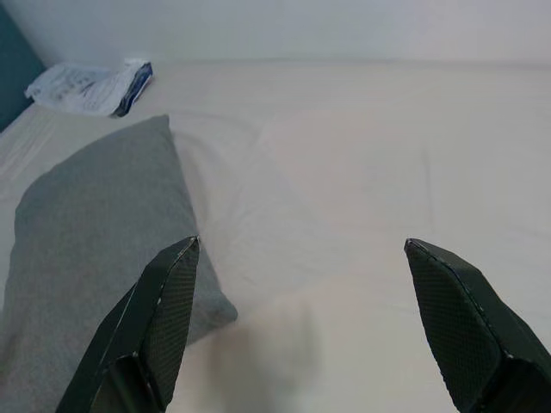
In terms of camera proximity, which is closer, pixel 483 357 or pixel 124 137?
pixel 483 357

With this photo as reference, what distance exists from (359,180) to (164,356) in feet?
1.530

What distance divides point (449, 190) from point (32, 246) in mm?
522

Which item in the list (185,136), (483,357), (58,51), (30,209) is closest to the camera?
(483,357)

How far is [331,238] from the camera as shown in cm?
45.0

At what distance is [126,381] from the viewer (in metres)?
0.068

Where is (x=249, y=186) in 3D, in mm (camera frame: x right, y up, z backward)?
(-39, 28, -529)

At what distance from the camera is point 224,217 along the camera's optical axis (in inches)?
19.45

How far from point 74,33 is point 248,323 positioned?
83.6cm

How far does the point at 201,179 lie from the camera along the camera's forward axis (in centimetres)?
55.5

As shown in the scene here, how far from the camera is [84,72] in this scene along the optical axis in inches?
34.37

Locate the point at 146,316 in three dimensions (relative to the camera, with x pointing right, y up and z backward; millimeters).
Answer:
(-27, -24, -74)

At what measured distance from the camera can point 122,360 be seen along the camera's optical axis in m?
0.066

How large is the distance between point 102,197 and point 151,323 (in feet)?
1.136

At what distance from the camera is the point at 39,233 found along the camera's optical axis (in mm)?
382

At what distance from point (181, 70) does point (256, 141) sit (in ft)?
1.199

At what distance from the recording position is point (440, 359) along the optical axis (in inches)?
3.63

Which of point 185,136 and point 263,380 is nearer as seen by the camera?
point 263,380

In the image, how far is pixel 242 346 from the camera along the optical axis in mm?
366

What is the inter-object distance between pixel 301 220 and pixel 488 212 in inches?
9.69

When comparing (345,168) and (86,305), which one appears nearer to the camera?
(86,305)

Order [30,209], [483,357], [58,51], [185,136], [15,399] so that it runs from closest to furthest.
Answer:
[483,357]
[15,399]
[30,209]
[185,136]
[58,51]

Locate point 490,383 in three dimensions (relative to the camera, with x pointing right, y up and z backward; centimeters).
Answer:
(4.4, -3.6, -7.1)
